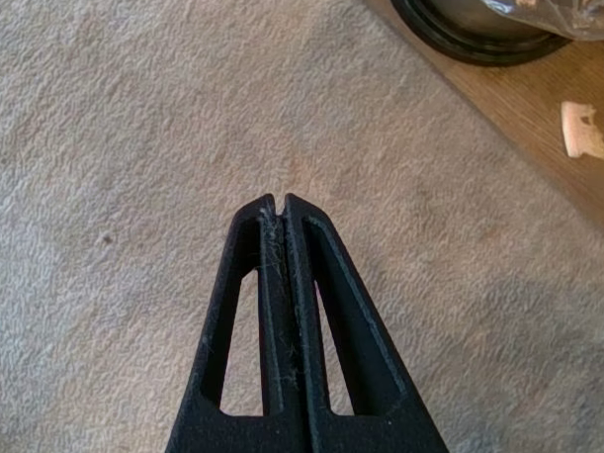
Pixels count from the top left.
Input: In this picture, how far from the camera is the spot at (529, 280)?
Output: Approximately 66.1 cm.
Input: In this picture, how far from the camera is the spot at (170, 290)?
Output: Approximately 61.2 cm.
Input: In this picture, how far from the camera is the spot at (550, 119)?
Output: Approximately 66.5 cm.
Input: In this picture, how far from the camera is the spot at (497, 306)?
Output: Approximately 65.6 cm.
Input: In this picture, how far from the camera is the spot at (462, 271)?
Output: Approximately 65.2 cm.
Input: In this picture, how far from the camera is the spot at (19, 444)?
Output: Approximately 59.2 cm.
